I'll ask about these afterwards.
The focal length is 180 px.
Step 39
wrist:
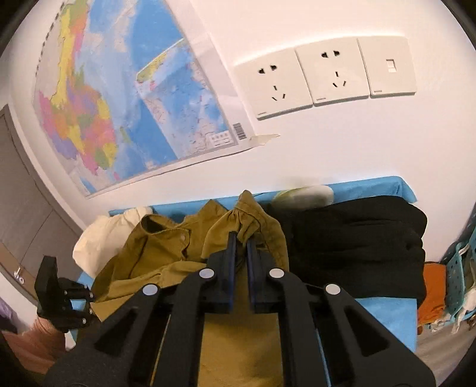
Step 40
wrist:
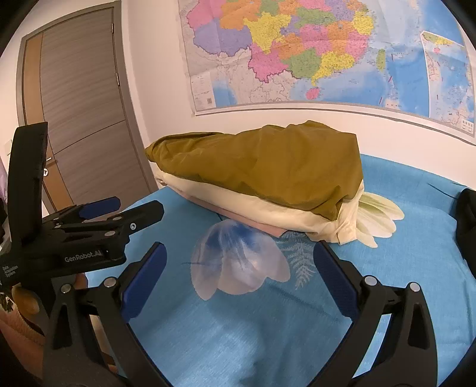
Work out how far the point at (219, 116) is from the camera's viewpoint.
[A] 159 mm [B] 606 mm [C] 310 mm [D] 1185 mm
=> [B] 606 mm
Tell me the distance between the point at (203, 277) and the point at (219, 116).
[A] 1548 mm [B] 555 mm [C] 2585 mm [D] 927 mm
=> [B] 555 mm
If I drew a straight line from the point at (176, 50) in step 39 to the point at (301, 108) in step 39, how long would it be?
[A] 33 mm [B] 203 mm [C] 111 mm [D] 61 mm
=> [B] 203 mm
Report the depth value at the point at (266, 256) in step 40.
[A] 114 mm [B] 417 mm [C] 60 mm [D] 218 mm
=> [D] 218 mm
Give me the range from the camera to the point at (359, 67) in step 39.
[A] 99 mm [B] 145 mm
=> [B] 145 mm
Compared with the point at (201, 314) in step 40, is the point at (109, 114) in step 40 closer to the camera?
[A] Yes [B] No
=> [B] No
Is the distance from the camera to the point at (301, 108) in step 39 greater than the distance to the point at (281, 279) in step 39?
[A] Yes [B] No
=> [A] Yes
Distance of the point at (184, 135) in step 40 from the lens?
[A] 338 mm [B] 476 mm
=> [B] 476 mm
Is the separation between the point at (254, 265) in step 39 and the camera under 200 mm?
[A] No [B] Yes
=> [B] Yes
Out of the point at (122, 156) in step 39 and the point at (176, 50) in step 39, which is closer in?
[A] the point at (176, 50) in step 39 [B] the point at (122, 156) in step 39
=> [A] the point at (176, 50) in step 39
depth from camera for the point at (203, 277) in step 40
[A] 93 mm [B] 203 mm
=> [B] 203 mm
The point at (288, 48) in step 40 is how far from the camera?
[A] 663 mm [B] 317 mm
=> [B] 317 mm
